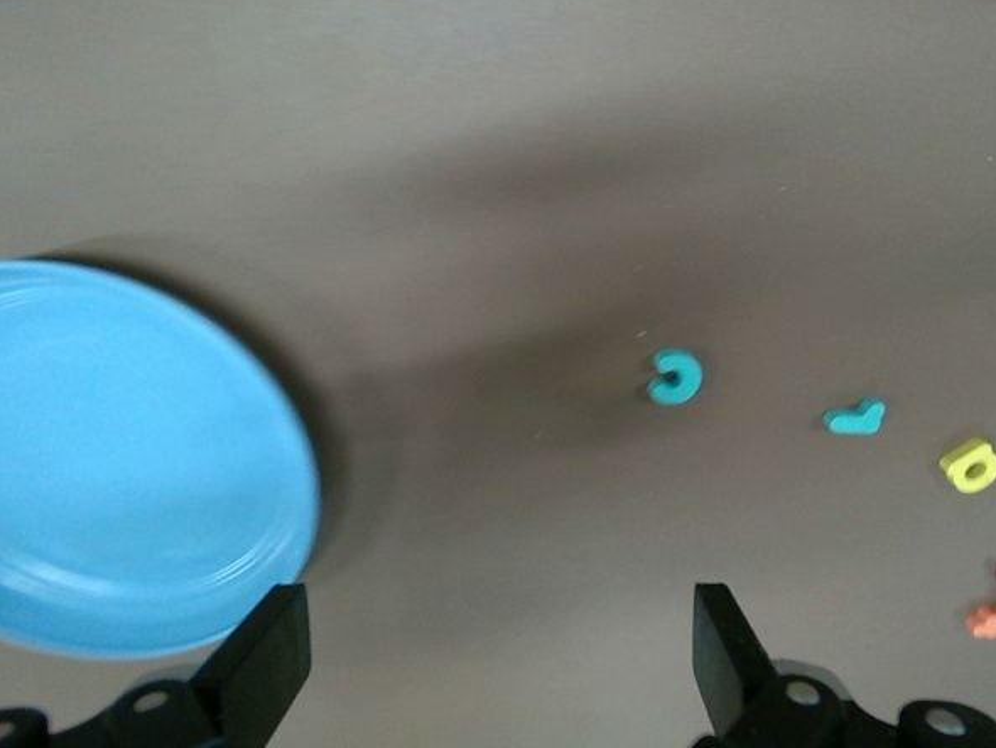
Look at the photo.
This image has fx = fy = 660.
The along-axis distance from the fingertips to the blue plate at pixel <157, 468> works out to 5.3 in.
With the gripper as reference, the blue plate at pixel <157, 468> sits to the left.
